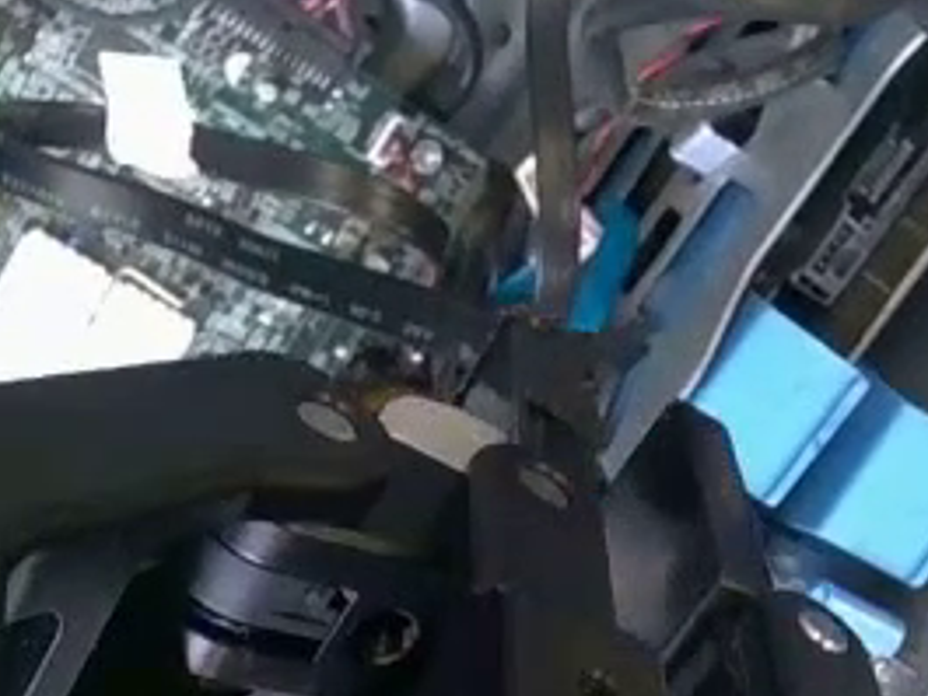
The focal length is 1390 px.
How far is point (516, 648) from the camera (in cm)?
9.2
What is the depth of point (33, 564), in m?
0.084
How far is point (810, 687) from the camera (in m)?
0.112
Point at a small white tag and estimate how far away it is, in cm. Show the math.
Pixel: (152, 117)
Opposite edges: (107, 120), (191, 113)
Size in the image = sqrt((191 - 107)^2 + (120 - 113)^2) = 84 px
Real size: about 1.3 cm
Distance from the camera = focal length * real size / size in the image = 1390 * 1.3 / 84 = 21.5 cm
